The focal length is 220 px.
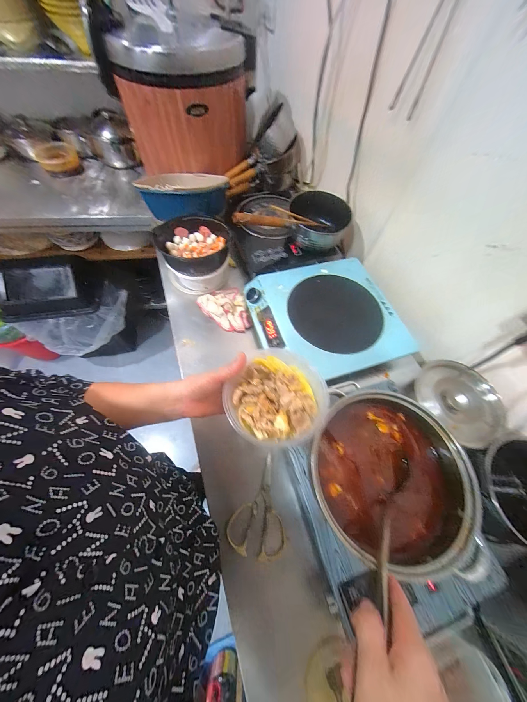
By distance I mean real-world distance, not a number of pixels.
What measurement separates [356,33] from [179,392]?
916 millimetres

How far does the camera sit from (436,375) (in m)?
0.49

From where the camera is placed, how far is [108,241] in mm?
1033

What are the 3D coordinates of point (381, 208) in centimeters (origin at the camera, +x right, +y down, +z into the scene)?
(32.9, -39.8, 62.7)

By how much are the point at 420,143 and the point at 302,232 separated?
0.990 ft

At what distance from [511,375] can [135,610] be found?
2.247 feet

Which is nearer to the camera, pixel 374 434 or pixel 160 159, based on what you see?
pixel 374 434

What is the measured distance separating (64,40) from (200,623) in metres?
1.64

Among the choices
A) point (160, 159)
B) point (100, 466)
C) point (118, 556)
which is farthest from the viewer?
point (160, 159)

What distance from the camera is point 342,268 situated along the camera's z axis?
64.0 cm

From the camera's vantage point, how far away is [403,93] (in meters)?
0.44

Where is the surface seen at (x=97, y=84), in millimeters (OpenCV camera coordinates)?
(-597, -956, 803)

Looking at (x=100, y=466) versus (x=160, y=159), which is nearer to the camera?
(x=100, y=466)

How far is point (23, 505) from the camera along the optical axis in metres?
0.16

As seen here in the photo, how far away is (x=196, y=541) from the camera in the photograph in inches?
11.30

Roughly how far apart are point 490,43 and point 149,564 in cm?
84.9

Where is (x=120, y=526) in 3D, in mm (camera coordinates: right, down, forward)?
(-128, 157, 200)

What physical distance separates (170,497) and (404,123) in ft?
2.66

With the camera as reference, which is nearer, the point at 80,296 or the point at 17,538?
the point at 17,538

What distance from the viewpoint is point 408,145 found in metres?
0.51

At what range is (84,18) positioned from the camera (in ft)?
1.85

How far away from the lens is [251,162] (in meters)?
0.79

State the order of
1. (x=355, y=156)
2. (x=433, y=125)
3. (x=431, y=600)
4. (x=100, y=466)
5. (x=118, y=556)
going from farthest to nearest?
(x=355, y=156)
(x=433, y=125)
(x=431, y=600)
(x=100, y=466)
(x=118, y=556)
